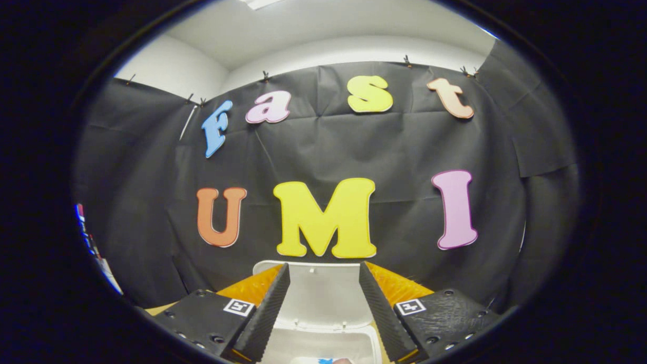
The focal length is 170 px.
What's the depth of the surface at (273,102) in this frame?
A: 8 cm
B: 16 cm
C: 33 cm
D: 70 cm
D
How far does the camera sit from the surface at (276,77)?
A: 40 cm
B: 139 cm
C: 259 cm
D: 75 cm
D
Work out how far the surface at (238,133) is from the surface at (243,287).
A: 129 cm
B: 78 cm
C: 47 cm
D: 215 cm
B
